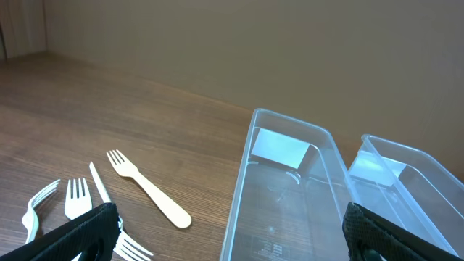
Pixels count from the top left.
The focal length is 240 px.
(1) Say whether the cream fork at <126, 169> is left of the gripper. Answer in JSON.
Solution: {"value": true}
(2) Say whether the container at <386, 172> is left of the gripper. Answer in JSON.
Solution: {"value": false}
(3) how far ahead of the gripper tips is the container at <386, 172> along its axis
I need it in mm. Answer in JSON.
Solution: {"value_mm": 228}
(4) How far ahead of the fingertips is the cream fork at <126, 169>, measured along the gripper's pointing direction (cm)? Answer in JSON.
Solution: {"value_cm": 20.1}
